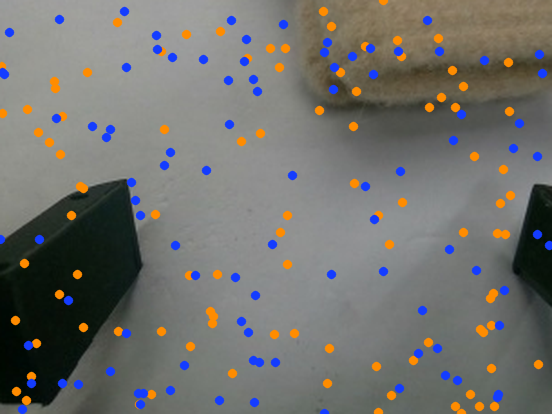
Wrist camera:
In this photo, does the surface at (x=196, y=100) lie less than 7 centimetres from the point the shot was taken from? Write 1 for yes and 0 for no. 0
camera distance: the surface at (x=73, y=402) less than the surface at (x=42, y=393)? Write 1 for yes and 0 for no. 0
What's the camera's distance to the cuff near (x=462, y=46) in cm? 7.7 centimetres.
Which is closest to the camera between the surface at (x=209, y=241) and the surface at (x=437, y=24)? The surface at (x=437, y=24).
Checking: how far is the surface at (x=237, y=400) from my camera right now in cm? 8.2 centimetres.
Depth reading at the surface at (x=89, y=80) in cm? 11.9 centimetres.
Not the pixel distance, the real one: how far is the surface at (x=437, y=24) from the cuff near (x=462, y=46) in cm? 0.7 centimetres.
